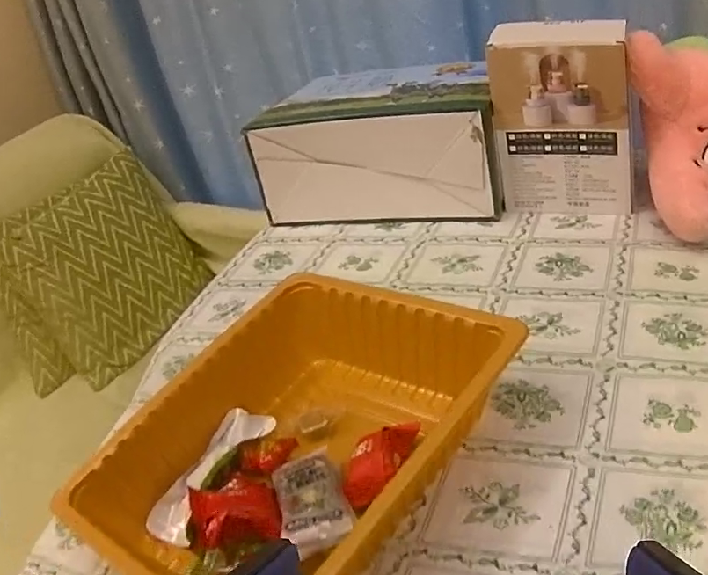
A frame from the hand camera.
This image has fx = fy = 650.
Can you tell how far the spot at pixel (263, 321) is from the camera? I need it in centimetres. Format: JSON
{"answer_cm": 51.3}
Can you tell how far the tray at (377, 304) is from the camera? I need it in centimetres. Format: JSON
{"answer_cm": 48.6}
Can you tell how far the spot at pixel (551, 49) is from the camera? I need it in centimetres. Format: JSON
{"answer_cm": 57.2}
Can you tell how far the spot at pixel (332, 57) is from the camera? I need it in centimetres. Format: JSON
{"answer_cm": 111.3}
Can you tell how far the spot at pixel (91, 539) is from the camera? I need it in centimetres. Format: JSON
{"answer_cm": 35.0}
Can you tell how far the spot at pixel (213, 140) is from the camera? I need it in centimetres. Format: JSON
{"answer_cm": 143.4}
